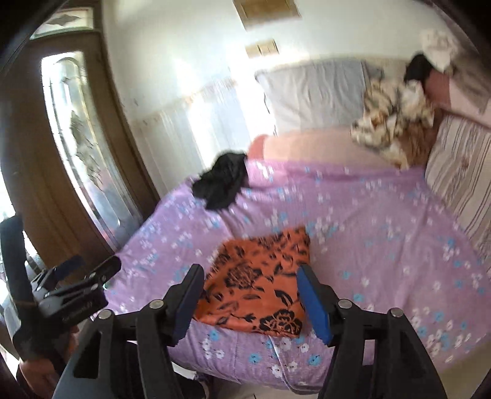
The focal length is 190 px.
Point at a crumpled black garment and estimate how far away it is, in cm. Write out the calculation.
Location: (222, 184)
Endpoints: (204, 201), (247, 157)
Apparent size = √((247 - 204)² + (201 - 157)²) = 62 px
Real size ≈ 30.1 cm
Depth = focal length · real size / apparent size = 190 · 30.1 / 62 = 92.2 cm
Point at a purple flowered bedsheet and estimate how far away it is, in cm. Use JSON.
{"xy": [384, 239], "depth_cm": 42.2}
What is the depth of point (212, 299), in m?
0.370
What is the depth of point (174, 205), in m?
0.956
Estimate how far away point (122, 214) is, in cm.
109.4
